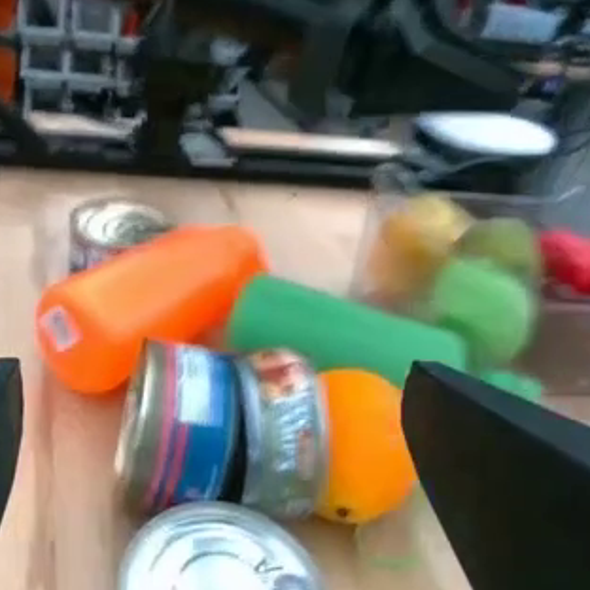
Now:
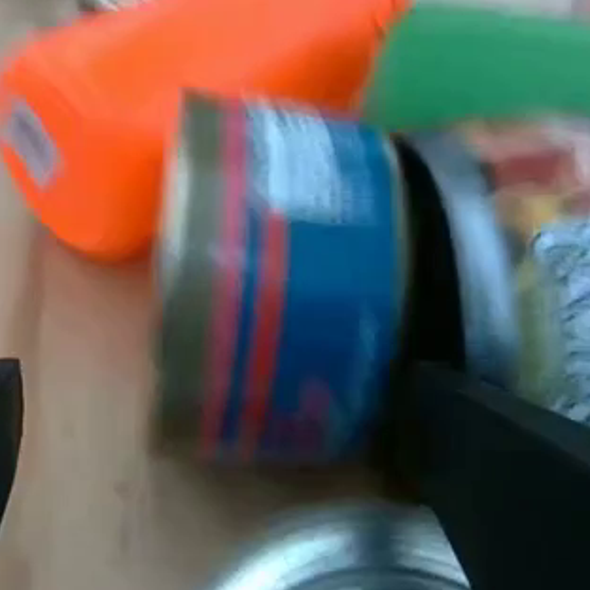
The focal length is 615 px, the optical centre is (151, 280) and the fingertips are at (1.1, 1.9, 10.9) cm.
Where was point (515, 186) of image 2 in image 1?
[267, 381]
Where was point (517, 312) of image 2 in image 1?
[263, 428]
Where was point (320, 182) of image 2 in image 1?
[201, 381]
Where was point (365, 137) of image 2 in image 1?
[219, 360]
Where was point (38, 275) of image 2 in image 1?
[49, 399]
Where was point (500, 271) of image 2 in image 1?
[259, 414]
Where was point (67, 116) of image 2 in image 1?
[85, 322]
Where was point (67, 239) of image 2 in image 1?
[73, 385]
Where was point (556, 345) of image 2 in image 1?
[277, 439]
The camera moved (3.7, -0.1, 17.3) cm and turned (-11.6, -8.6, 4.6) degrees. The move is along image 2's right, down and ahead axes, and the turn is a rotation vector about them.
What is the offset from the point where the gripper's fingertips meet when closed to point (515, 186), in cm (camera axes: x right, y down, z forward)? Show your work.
Match in image 1: (267, 381)
Lens distortion: small
With the camera's turn undone = (267, 381) rotated by (11.6, 8.6, -4.6) degrees = (367, 243)
Parallax in x = 367 − 515 = -148 px
Pixels from centre = 367 − 151 = 216 px
Depth = (focal length × move right − pixels from centre × move ahead) / parallax = (615 × 3.7 − 216 × 17.3) / (-148) = (2275.5 − 3736.8) / (-148) = -1461.3 / (-148) = 9.9 cm
Right of the camera = (x − centre x) × depth / focal length = (515 − 151) × 9.9 / 615 = 5.9 cm
Down from the camera = (y − centre y) × depth / focal length = (186 − 280) × 9.9 / 615 = -1.5 cm
Offset = (right, down, depth) − fingertips = (5.9, -1.5, 9.9) − (1.1, 1.9, 10.9) = (4.8, -3.4, -1.0) cm
Would closing now pinch that exact spot? no
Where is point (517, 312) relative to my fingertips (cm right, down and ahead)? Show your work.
Match in image 1: (263, 428)
Lens distortion: small
With the camera's turn undone = (263, 428) rotated by (11.6, 8.6, -4.6) degrees = (364, 291)
Parallax in x = 364 − 517 = -153 px
Pixels from centre = 364 − 151 = 213 px
Depth = (focal length × move right − pixels from centre × move ahead) / parallax = (615 × 3.7 − 213 × 17.3) / (-153) = (2275.5 − 3684.9) / (-153) = -1409.4 / (-153) = 9.2 cm
Right of the camera = (x − centre x) × depth / focal length = (517 − 151) × 9.2 / 615 = 5.5 cm
Down from the camera = (y − centre y) × depth / focal length = (312 − 280) × 9.2 / 615 = 0.5 cm
Offset = (right, down, depth) − fingertips = (5.5, 0.5, 9.2) − (1.1, 1.9, 10.9) = (4.4, -1.4, -1.7) cm
Would closing now pinch that exact spot? no
